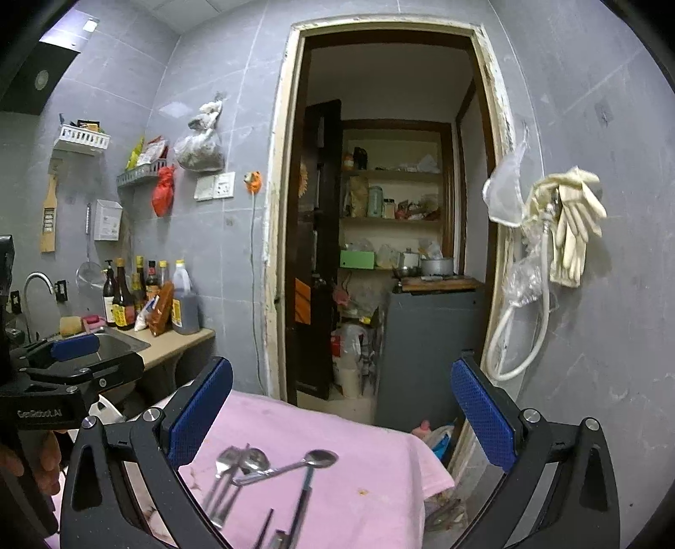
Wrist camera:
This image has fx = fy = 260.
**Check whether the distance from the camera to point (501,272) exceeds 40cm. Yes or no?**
Yes.

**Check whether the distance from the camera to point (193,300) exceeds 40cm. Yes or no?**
Yes.

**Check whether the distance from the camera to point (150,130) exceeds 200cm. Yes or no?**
No.

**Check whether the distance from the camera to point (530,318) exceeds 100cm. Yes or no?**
No.

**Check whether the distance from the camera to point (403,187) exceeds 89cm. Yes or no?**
Yes.

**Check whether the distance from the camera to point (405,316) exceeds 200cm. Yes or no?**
No.

